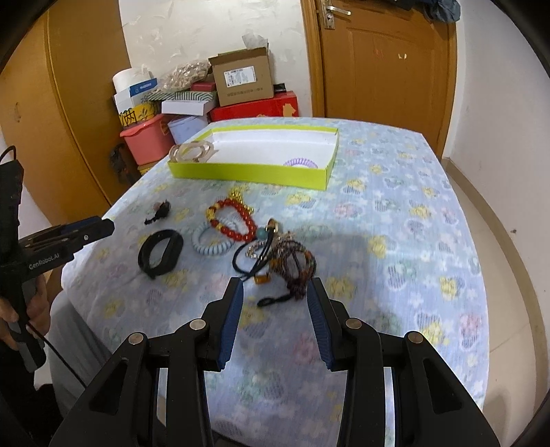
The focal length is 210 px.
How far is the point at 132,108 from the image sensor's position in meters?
0.682

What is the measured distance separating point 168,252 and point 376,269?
211mm

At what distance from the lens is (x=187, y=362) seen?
0.055 metres

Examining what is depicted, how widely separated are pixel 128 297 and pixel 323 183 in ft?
0.899

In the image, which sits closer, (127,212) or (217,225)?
(217,225)

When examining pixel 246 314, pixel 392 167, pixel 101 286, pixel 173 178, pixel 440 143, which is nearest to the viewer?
pixel 246 314

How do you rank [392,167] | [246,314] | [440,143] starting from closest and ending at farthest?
[246,314], [392,167], [440,143]

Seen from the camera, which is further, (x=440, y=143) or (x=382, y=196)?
(x=440, y=143)

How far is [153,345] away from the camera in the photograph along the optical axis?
6.5 cm

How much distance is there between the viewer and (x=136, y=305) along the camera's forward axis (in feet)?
0.596

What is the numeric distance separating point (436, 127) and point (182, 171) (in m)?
1.407

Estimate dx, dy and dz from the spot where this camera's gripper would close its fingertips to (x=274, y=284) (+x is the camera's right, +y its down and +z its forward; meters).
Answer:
(-0.001, 0.012, 0.056)

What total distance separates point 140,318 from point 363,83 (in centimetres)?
119.1

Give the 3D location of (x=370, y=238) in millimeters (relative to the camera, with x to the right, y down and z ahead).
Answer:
(101, 8, 205)

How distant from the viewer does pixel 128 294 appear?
0.191 metres

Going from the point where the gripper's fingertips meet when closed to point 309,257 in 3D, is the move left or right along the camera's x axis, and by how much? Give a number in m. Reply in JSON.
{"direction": "right", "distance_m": 0.031}

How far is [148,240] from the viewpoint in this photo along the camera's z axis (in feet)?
0.754

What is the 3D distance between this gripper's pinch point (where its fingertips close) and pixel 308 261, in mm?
65

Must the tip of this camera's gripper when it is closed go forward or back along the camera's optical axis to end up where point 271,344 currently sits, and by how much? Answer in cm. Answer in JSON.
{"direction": "forward", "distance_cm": 2.0}

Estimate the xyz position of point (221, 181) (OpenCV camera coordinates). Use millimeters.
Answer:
(-81, -77, 317)

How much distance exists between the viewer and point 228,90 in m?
0.761

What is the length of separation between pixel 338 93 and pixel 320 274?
3.361 feet

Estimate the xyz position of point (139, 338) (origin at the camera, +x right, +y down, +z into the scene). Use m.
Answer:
(-0.052, 0.041, 0.062)

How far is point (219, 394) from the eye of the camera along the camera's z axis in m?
0.121

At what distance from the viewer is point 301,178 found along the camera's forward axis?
26.5cm

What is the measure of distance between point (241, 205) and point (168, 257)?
0.110m

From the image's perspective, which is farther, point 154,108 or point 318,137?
point 154,108
